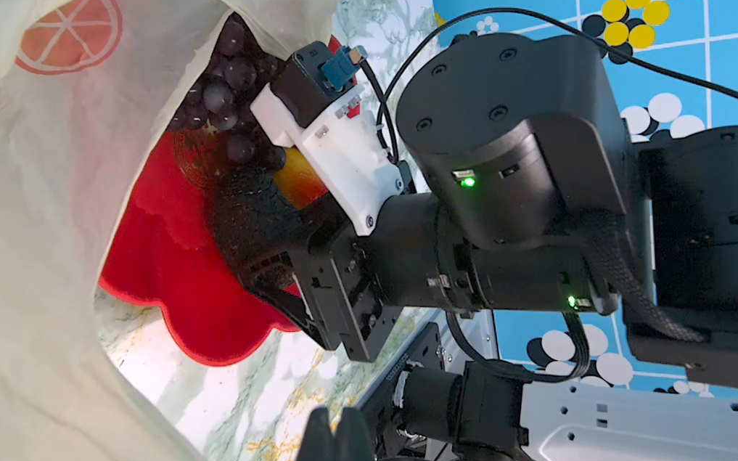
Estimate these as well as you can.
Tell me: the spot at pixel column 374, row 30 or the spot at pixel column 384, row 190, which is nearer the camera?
The spot at pixel column 384, row 190.

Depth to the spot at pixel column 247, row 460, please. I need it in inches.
Around 14.7 inches.

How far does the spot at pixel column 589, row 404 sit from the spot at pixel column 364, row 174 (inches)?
Around 11.7 inches.

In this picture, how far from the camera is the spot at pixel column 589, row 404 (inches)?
Around 17.1 inches.

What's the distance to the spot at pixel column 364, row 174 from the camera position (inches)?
Around 10.1 inches.

